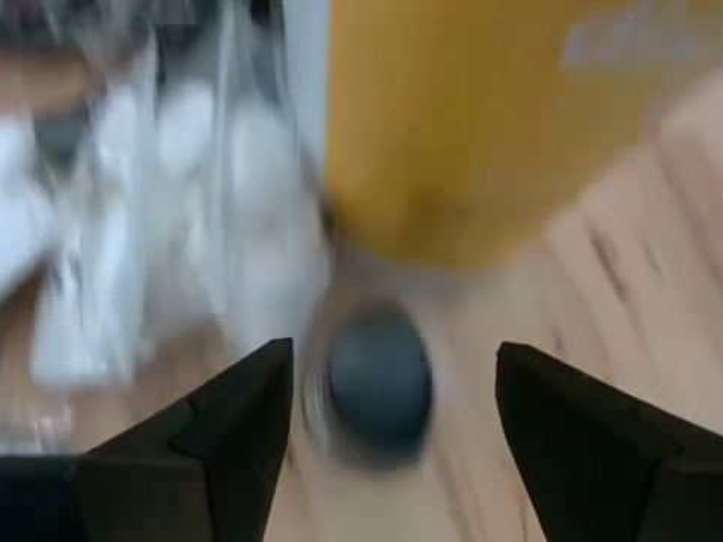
### depth check: the point at 570,51 beyond the point at 85,115? Return JSON.
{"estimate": false}

### Looking at this photo, is the point at 454,502 or the point at 506,414 farther from where the picture was taken? Return JSON.
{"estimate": "point at 454,502"}

### Give me the range from the camera to the point at 309,348. (Unit: cm) Return JSON.
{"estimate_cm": 19.7}

### What's the 3D distance the point at 85,115 to the point at 17,194? (Unit: cm) Return JSON.
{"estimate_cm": 4.4}

### In this image, is the point at 17,194 over 10 cm away from the camera? Return JSON.
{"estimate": true}

### Please report the distance between the lens and the point at 33,45. (Unit: cm) Return JSON.
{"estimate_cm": 22.7}

